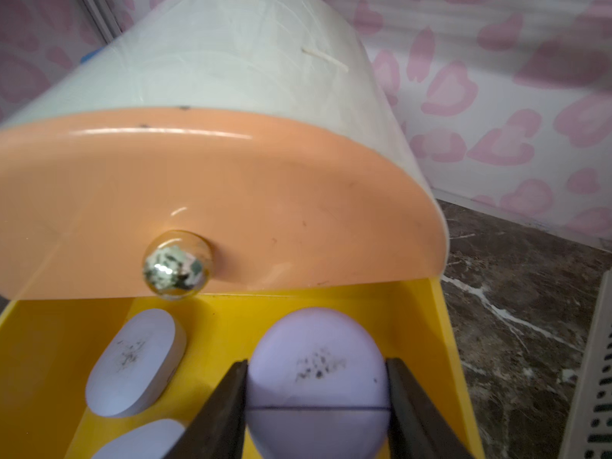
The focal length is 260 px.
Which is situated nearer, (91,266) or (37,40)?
(91,266)

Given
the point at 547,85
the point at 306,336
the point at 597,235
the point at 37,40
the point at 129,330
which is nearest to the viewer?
the point at 306,336

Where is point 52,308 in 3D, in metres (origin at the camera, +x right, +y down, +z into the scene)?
(-0.141, 0.041, 0.146)

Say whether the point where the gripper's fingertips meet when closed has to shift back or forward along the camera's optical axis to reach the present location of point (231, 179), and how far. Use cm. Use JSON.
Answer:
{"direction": "back", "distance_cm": 2.1}

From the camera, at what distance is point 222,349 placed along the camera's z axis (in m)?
0.18

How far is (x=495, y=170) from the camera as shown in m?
0.35

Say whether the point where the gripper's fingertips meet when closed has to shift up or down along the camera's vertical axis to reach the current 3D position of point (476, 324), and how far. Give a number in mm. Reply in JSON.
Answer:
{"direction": "down", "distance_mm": 45}

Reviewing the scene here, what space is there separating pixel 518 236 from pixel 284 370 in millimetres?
383

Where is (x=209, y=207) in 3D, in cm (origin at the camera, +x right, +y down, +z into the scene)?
(-3.0, -0.6, 8.1)

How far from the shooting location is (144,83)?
7.4cm

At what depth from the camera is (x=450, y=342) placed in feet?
0.36

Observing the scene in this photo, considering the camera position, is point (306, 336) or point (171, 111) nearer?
point (171, 111)

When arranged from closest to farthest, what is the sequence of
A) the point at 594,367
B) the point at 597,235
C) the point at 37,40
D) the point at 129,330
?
1. the point at 129,330
2. the point at 594,367
3. the point at 597,235
4. the point at 37,40

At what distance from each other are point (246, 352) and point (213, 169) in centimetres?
14.6

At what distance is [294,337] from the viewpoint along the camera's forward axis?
87 millimetres

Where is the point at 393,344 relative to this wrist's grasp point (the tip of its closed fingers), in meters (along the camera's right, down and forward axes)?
(0.058, 0.023, 0.081)

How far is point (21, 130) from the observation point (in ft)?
0.23

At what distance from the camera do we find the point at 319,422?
0.08 meters

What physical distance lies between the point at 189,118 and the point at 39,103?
0.170 feet

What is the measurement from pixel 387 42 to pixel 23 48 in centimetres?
60.0

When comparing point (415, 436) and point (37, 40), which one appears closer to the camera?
point (415, 436)

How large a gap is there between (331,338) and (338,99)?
0.246ft

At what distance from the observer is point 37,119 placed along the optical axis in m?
0.07

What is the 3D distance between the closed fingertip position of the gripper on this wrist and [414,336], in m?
0.08

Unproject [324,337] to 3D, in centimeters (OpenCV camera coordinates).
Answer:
(0.6, 3.4, 8.8)

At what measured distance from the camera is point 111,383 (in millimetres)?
153

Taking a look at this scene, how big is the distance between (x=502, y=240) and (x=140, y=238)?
39.7 cm
